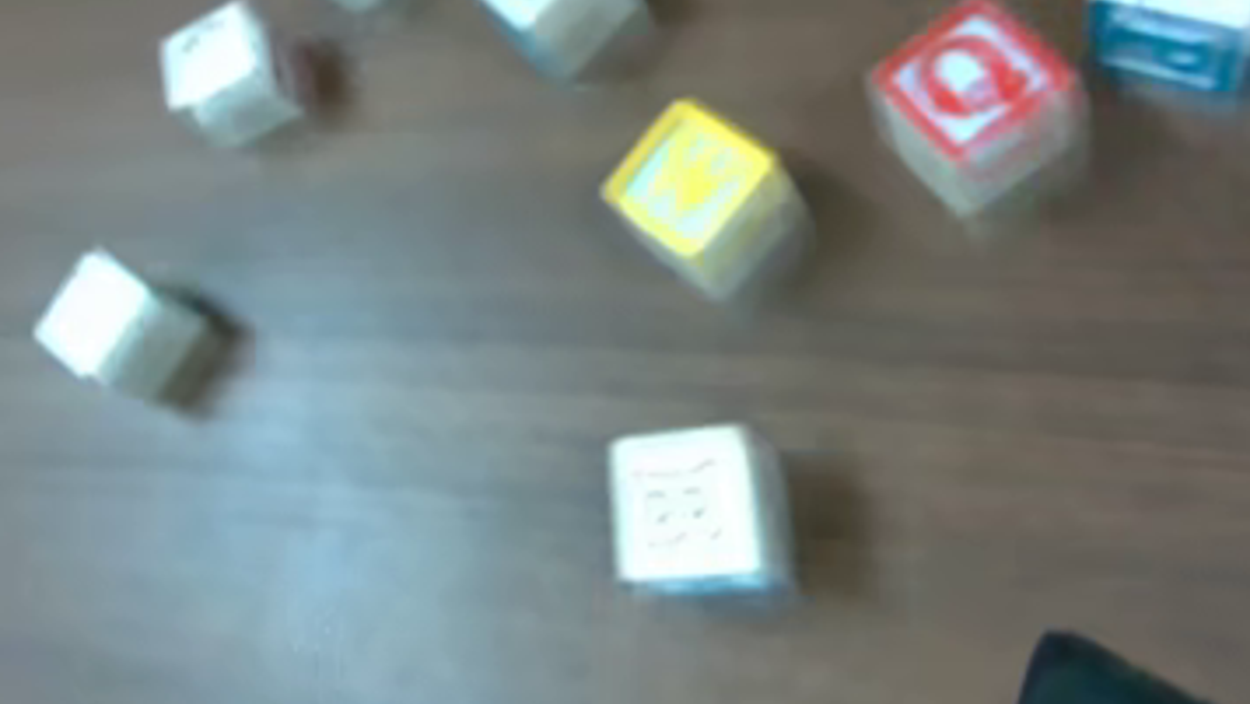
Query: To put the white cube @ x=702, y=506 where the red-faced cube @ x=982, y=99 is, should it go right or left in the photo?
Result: right
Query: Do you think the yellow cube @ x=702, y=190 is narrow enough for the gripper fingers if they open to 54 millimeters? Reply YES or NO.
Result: YES
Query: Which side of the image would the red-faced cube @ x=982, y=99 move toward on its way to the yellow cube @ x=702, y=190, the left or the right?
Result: left
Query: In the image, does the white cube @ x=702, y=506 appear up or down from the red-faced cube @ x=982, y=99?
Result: down
